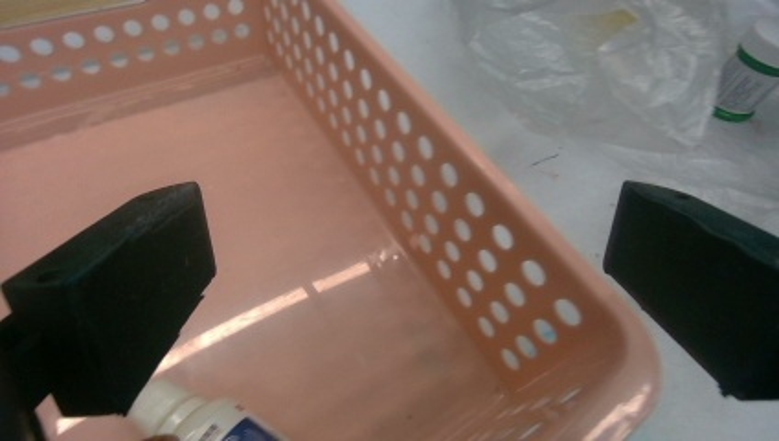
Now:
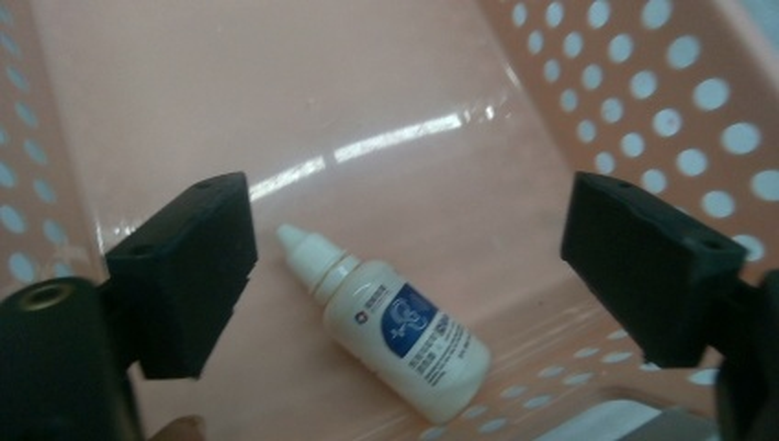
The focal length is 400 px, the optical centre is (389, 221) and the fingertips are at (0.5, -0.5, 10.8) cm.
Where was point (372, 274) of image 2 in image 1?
[207, 415]
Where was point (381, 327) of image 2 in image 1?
out of view
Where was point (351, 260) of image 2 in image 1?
[195, 402]
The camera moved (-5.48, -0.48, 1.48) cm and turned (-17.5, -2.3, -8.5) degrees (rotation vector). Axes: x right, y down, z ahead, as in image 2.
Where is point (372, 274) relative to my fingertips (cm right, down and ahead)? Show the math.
In image 1: (207, 415)
Lens distortion: small
With the camera's turn undone = (207, 415) rotated by (17.5, 2.3, 8.5) degrees = (224, 254)
Parallax in x = 224 − 372 = -148 px
Pixels from centre = 224 − 389 = -165 px
Depth = (focal length × move right − pixels from centre × move ahead) ÷ parallax = (400 × (-5.48) − (-165) × 1.48) ÷ (-148) = (-2192 − (-244.2)) ÷ (-148) = -1947.8 ÷ (-148) = 13.2 cm
Right of the camera = (x − centre x) × depth ÷ focal length = (372 − 389) × 13.2 ÷ 400 = -0.6 cm
Down from the camera = (y − centre y) × depth ÷ focal length = (274 − 221) × 13.2 ÷ 400 = 1.7 cm
Offset = (right, down, depth) − fingertips = (-0.6, 1.7, 13.2) − (0.5, -0.5, 10.8) = (-1.1, 2.2, 2.4) cm
Between the fingers? no
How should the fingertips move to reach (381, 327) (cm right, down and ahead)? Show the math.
In image 1: out of view, so can't triangulate
Estimated depth ≈ 12.4 cm
Right of the camera = (x − centre x) × depth ÷ focal length = (381 − 389) × 12.4 ÷ 400 = -0.2 cm
Down from the camera = (y − centre y) × depth ÷ focal length = (327 − 221) × 12.4 ÷ 400 = 3.3 cm
Offset = (right, down, depth) − fingertips = (-0.2, 3.3, 12.4) − (0.5, -0.5, 10.8) = (-0.7, 3.8, 1.6) cm
Between the fingers? no
